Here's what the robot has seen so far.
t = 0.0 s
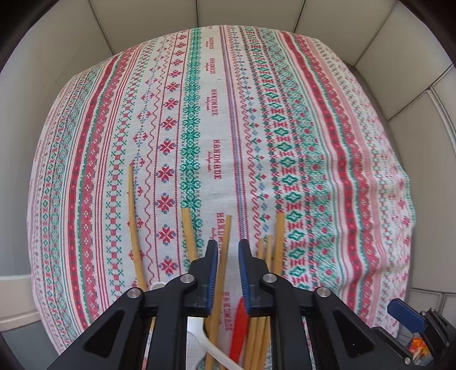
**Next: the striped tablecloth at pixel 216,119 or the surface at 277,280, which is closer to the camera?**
The surface at 277,280

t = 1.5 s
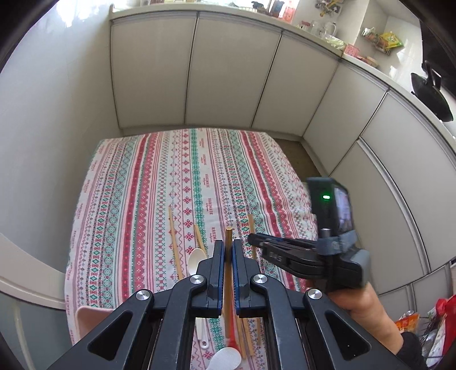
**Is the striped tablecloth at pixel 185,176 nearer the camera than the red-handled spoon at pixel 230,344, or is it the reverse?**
The red-handled spoon

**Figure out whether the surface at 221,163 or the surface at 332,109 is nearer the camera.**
The surface at 221,163

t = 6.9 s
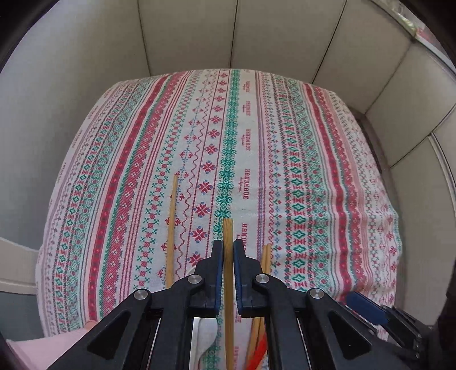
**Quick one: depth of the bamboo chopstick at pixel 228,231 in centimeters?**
Approximately 11.8 centimetres

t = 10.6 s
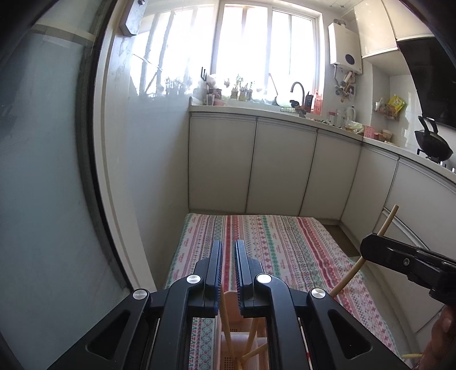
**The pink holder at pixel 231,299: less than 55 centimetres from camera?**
Yes

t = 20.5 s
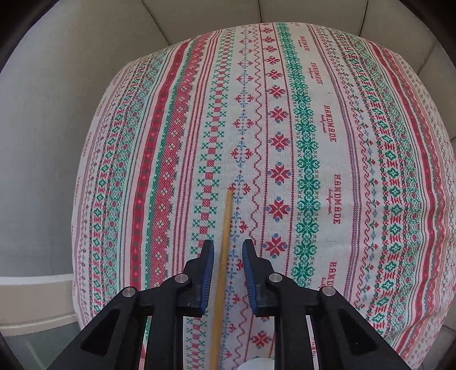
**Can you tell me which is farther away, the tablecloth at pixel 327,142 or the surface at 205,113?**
The surface at 205,113

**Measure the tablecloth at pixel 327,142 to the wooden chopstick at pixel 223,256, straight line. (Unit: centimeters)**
Approximately 12.8 centimetres

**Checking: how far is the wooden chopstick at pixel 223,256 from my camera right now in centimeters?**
Approximately 13.0 centimetres

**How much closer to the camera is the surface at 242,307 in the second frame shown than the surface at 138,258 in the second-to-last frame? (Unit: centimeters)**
19.9 centimetres

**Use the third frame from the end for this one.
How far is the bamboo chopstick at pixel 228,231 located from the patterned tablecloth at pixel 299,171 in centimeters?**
Approximately 15.5 centimetres

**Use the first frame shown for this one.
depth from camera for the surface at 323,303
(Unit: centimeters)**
Approximately 5.8 centimetres

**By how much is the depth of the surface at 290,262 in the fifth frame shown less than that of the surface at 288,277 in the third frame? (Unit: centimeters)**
5.4 centimetres

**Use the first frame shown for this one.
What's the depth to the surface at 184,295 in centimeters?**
Approximately 6.9 centimetres

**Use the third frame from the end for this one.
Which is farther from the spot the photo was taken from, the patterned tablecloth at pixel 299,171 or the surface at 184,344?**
The patterned tablecloth at pixel 299,171

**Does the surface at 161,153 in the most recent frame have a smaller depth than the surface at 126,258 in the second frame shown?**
Yes

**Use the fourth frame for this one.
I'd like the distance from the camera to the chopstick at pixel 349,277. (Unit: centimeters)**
Approximately 9.9 centimetres

